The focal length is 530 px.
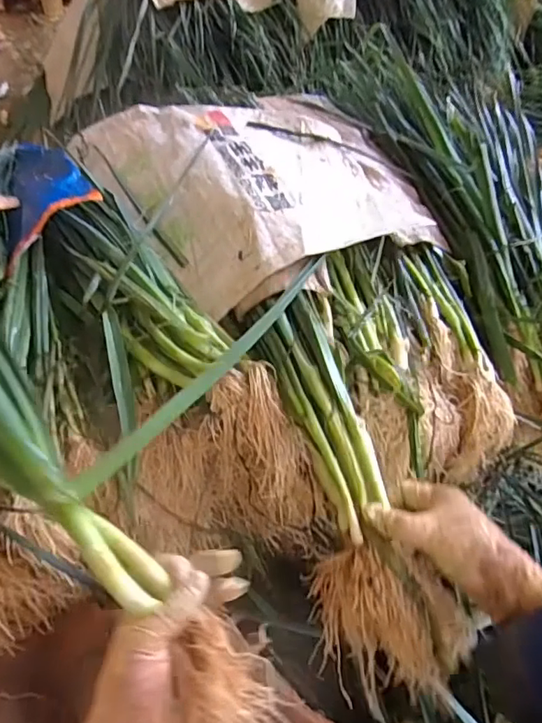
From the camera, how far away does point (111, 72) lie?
1.542 metres

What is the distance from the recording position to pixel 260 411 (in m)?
0.531

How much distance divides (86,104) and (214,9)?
46.4 centimetres

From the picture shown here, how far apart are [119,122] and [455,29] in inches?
39.28

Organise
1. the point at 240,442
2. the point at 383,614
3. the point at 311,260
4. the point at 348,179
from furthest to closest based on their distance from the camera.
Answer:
the point at 348,179
the point at 311,260
the point at 240,442
the point at 383,614

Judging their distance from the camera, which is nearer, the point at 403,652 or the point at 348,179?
the point at 403,652

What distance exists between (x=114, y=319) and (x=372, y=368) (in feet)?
0.952

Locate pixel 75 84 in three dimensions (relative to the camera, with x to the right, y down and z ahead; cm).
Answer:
(-59.0, -83.4, 160.9)

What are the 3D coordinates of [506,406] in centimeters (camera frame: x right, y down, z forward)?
(27.7, 5.3, 63.0)

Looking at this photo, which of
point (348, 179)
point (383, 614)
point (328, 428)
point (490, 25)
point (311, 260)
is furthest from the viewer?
point (490, 25)

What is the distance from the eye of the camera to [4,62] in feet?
7.539

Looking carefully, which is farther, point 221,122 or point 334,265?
point 221,122

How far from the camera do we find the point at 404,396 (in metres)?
0.543

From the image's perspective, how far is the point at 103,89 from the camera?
1.549 meters

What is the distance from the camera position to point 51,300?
0.664 metres

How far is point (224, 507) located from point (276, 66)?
1.228m

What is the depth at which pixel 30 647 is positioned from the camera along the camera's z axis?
1.751 feet

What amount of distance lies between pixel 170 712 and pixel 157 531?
0.697ft

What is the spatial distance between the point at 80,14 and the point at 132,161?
119.1 cm

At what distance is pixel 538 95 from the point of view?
4.525 feet

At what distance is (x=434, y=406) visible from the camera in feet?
1.979

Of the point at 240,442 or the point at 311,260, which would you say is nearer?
the point at 240,442

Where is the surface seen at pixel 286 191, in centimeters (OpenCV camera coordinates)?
(1.9, -21.7, 68.4)
